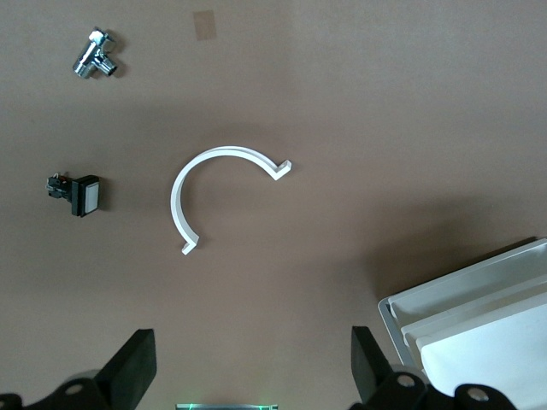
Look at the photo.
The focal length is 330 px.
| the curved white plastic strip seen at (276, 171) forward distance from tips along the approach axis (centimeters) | 27.3 |
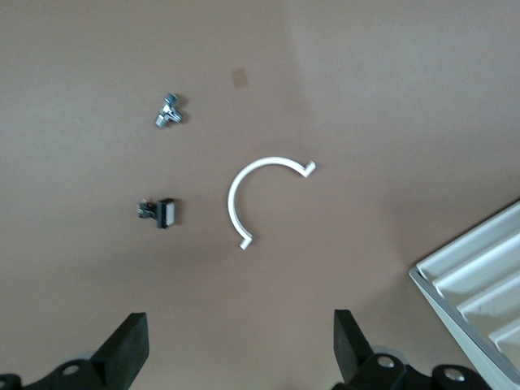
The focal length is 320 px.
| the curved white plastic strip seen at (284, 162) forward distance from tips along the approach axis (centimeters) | 38.7 |
